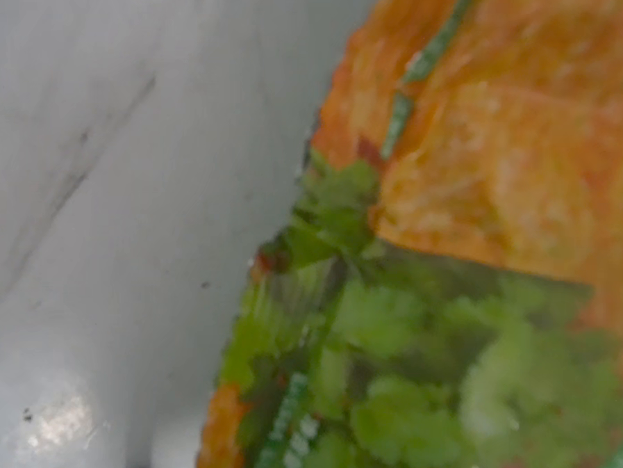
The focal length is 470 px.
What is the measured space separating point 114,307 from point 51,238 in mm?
15

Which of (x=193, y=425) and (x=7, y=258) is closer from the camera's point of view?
(x=7, y=258)

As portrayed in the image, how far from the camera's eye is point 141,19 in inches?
2.47

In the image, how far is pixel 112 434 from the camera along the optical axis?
0.281 feet

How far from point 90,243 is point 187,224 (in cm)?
1.6

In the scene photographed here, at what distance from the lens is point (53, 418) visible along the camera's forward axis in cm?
8.1

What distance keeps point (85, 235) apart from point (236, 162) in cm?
2.7

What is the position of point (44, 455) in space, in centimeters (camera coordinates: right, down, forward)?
(-5.2, 4.0, 8.3)

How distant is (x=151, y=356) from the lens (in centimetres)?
8.2

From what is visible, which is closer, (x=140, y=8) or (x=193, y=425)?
(x=140, y=8)

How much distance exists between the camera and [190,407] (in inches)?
3.45

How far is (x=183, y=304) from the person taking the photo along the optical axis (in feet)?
0.262

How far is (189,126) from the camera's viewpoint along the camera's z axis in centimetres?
7.0

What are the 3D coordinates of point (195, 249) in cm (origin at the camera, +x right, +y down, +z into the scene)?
(-2.0, 0.3, 7.7)

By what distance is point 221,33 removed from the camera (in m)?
0.066

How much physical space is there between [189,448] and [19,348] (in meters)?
0.038

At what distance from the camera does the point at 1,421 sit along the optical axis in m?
0.079

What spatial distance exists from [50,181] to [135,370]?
0.117 feet

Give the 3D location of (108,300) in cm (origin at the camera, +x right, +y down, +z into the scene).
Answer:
(-3.5, 1.1, 7.6)
